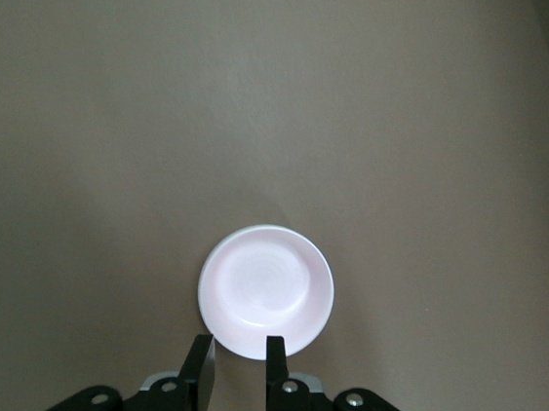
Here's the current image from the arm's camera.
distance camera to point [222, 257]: 344 millimetres
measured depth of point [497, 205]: 415 millimetres
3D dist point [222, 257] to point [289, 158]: 119 millimetres
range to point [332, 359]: 390 millimetres
